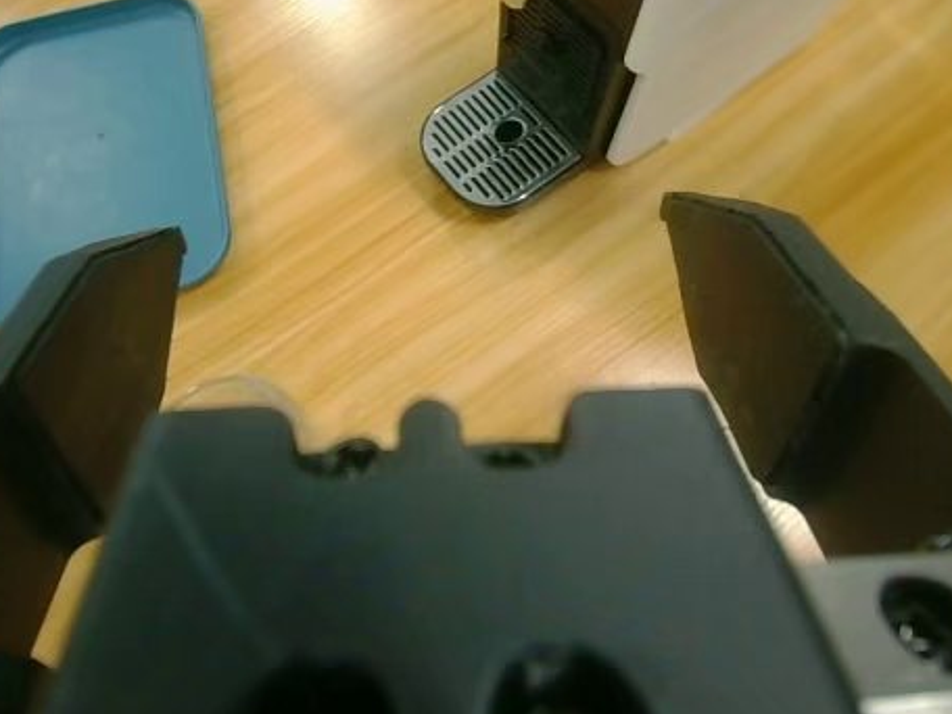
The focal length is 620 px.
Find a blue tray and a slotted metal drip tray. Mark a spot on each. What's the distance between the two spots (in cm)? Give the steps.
Blue tray: at (92, 138), depth ≈ 42.6 cm
Slotted metal drip tray: at (491, 145), depth ≈ 37.8 cm
Difference across the image ≈ 26.9 cm
Depth difference = 42.6 - 37.8 = 4.8 cm
Total distance = √(difference across the image² + depth difference²) = √(26.9² + 4.8²) = 27.3 cm
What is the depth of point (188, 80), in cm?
43.8
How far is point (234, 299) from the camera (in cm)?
37.9
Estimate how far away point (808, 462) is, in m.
0.084
